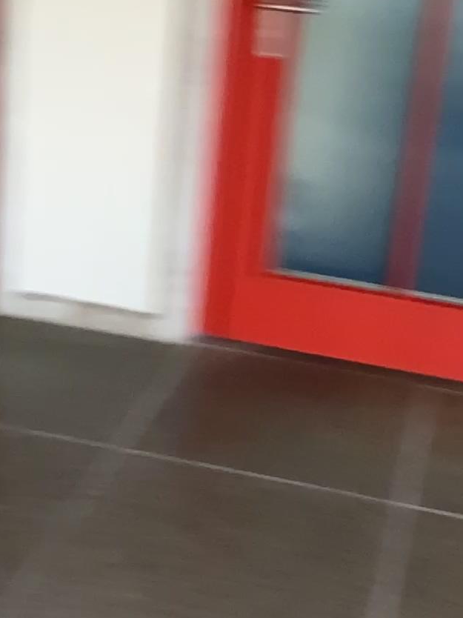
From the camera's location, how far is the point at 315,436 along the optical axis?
3.02 meters

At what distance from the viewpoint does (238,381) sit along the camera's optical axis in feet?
10.8

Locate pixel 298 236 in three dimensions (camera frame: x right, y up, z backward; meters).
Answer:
(0.24, 0.26, -4.25)

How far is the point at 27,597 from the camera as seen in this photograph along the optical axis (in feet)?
7.66

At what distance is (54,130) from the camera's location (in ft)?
11.0

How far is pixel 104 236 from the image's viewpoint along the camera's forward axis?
343 cm

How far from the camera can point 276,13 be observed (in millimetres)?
3149

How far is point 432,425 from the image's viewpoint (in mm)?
3128

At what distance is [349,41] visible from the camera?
157 inches

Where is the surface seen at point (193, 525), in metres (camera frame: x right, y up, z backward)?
(-0.08, -0.46, -2.60)

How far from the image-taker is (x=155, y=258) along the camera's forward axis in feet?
11.2
